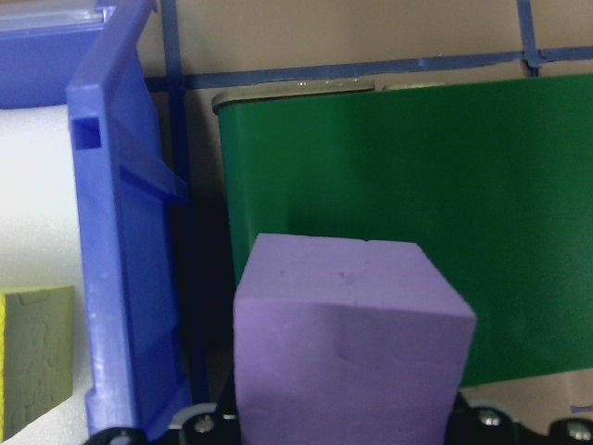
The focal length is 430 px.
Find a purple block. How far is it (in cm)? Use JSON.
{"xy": [347, 343], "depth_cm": 10.6}
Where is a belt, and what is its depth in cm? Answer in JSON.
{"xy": [416, 185], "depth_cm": 21.1}
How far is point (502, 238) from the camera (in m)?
0.21
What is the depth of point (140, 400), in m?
0.14
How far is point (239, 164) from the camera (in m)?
0.21
